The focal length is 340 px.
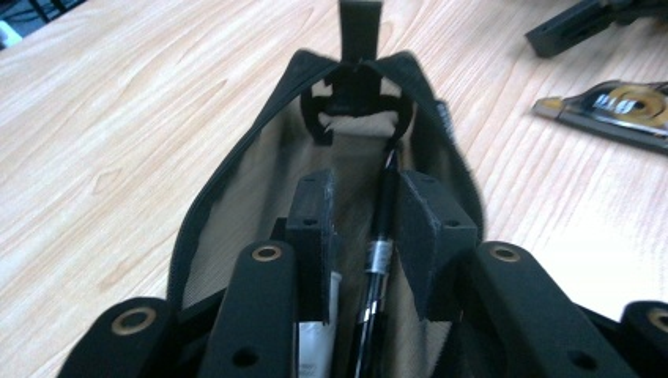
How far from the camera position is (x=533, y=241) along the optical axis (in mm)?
170

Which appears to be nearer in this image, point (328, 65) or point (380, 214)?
point (328, 65)

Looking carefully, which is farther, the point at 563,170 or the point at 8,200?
the point at 8,200

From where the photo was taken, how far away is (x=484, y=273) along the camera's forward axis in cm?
6.7

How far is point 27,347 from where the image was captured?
0.16 m

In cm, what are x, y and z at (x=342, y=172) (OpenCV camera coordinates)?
(0.5, -1.0, 19.9)

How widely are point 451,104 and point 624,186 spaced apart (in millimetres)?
103

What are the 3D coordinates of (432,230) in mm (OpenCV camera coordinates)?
(22, 9, 78)

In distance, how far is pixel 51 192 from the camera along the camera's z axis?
20.9cm

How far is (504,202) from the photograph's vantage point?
0.597 ft

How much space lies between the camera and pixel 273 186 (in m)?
0.20

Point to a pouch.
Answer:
(237,181)

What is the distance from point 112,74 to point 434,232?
11.13 inches

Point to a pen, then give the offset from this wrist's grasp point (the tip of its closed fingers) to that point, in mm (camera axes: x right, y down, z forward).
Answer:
(380, 237), offset (13, 16, 55)

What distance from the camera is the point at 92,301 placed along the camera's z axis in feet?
0.57

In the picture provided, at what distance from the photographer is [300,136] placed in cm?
21.0

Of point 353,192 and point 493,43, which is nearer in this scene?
point 353,192

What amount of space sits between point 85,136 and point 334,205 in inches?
7.06

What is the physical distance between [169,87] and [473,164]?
21.4 centimetres
